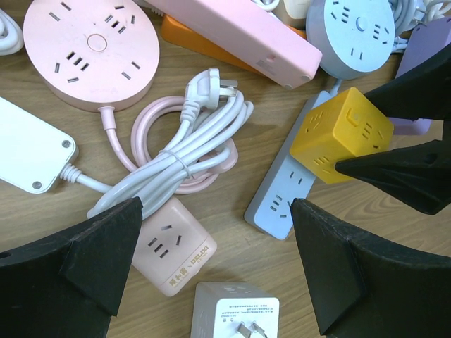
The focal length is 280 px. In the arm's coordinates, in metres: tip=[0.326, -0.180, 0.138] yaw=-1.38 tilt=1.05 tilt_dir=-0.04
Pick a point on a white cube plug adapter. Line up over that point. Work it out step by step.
White cube plug adapter: pixel (230, 309)
Spot straight below the gripper: (185, 204)
Error right in the picture ≈ 0.037 m
Error up in the picture ≈ -0.084 m
Picture right, in the arm's axes = (cos(yaw), sin(yaw)) = (cos(-1.38), sin(-1.38)) = (0.190, -0.982)
Picture up, in the arm's axes = (-sin(yaw), cos(yaw)) = (0.982, 0.190)
Move = error right × picture right + error up × picture up = 0.037 × (0.190, -0.982) + (-0.084) × (0.982, 0.190) = (-0.075, -0.052) m
New position = tip + move = (0.326, -0.180) + (-0.075, -0.052) = (0.251, -0.232) m
Length of the move = √((-0.075)² + (-0.052)²) = 0.091 m
Lined up before the move (within 0.02 m)? 0.091 ≥ 0.02, so no
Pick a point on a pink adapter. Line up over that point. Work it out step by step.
Pink adapter: pixel (93, 49)
Spot straight below the gripper: (185, 204)
Error right in the picture ≈ -0.073 m
Error up in the picture ≈ 0.123 m
Picture right, in the arm's axes = (cos(yaw), sin(yaw)) = (cos(-1.38), sin(-1.38)) = (0.190, -0.982)
Picture up, in the arm's axes = (-sin(yaw), cos(yaw)) = (0.982, 0.190)
Move = error right × picture right + error up × picture up = -0.073 × (0.190, -0.982) + 0.123 × (0.982, 0.190) = (0.107, 0.095) m
New position = tip + move = (0.326, -0.180) + (0.107, 0.095) = (0.433, -0.085) m
Length of the move = √(0.107² + 0.095²) = 0.143 m
Lined up before the move (within 0.02 m)? 0.143 ≥ 0.02, so no
